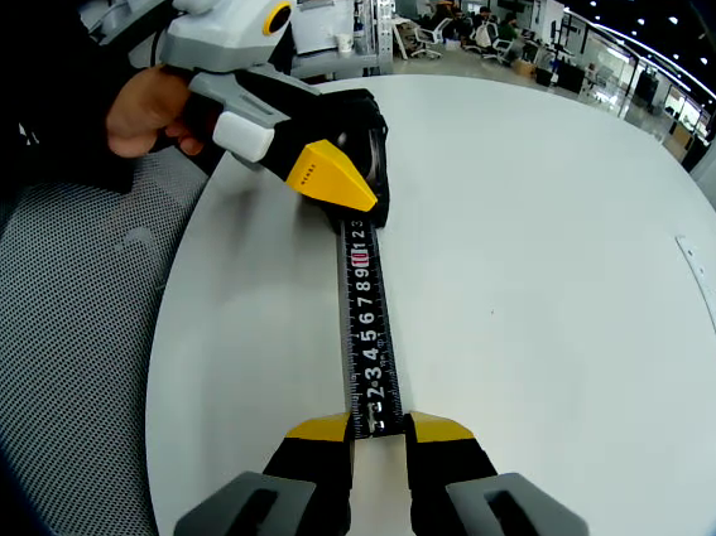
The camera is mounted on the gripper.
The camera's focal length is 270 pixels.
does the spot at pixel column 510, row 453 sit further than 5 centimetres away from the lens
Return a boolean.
True
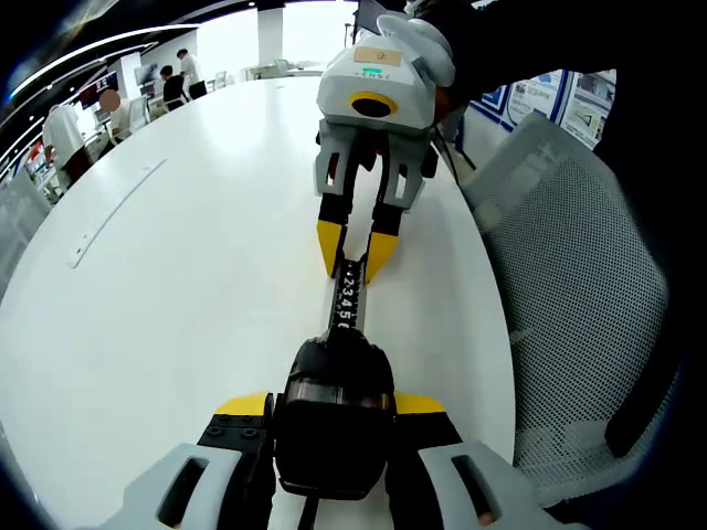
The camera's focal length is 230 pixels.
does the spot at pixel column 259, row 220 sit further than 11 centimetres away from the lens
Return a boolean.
True
